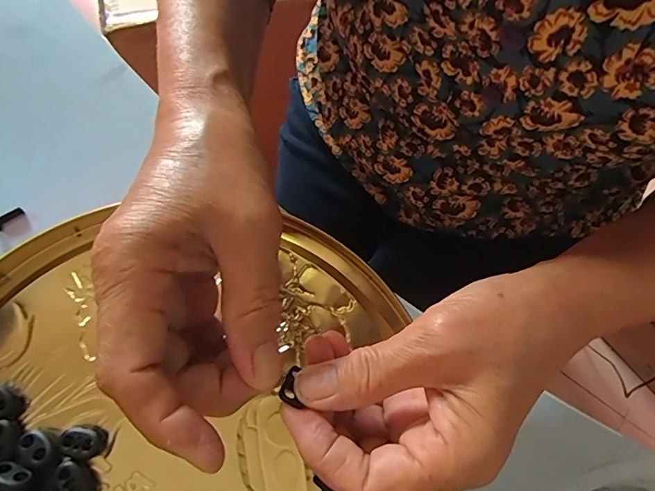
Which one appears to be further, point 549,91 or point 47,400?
point 47,400

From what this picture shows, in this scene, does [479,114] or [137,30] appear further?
[137,30]

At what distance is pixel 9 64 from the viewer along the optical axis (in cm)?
33.0

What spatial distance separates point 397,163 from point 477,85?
0.096 m

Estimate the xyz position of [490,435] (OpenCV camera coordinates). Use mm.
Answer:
(60, 69, 159)

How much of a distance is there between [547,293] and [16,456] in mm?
276

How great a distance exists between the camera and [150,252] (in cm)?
16.5

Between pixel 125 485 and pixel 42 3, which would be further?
pixel 42 3

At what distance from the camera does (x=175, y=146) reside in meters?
0.188

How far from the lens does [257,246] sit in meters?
0.181

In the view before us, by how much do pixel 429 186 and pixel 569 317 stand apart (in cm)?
16.7

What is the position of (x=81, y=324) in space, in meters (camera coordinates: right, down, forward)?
(-0.141, 0.046, 0.276)

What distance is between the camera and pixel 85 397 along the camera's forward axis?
26.4cm

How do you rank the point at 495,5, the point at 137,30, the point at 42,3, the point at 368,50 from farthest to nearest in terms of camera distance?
1. the point at 137,30
2. the point at 42,3
3. the point at 368,50
4. the point at 495,5

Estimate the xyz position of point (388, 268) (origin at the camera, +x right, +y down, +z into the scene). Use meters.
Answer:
(0.058, 0.021, 0.417)

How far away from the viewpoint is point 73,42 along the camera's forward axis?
0.334m

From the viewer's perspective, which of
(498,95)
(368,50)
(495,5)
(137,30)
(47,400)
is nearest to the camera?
(495,5)

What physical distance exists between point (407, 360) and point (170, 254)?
0.097m

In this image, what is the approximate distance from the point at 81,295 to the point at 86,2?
1.266 m

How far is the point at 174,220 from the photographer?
0.169 m

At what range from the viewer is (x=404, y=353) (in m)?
0.174

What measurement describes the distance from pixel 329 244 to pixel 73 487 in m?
0.185

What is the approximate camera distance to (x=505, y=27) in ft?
0.676
